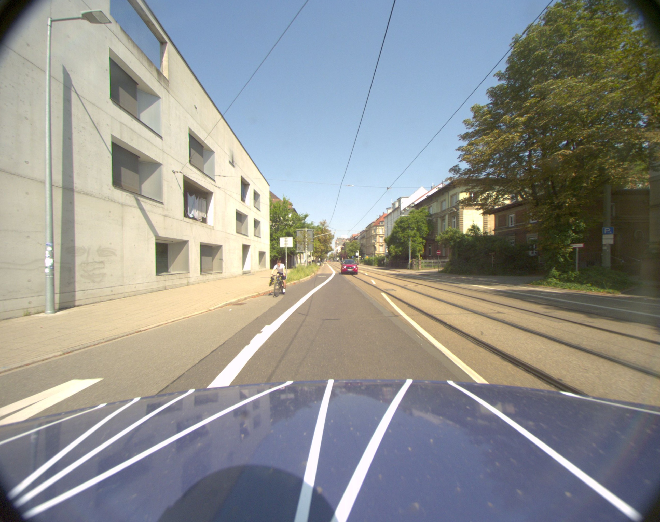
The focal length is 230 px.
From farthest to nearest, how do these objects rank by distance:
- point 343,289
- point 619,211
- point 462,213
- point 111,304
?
point 462,213
point 619,211
point 343,289
point 111,304

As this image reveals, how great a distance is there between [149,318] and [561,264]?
792 inches

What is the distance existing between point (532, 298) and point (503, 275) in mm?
13685

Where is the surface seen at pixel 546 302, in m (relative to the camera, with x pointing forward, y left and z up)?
(8.34, -7.72, -1.42)

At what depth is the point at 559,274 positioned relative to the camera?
13.4 meters

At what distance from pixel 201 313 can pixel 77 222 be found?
4.97 meters

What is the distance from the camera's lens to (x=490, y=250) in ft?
72.5

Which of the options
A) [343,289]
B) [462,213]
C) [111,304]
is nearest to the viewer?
[111,304]

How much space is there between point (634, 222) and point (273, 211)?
4022 centimetres

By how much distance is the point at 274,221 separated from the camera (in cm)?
3694

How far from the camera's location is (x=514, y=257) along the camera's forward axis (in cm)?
2151

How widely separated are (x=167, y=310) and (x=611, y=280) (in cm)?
2034

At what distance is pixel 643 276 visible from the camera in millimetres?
14712

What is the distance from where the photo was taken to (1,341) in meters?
4.99

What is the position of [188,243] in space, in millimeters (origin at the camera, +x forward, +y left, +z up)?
(13758, 8498, 1205)

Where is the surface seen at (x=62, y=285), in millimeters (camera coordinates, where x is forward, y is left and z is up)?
(7239, 8398, -680)

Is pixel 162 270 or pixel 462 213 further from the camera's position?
pixel 462 213

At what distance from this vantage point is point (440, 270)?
3206 cm

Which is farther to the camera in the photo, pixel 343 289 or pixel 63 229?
pixel 343 289

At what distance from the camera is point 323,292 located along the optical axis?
40.7ft

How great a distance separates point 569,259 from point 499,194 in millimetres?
5798

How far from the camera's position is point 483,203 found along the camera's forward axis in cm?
1682

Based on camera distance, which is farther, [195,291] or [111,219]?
[195,291]
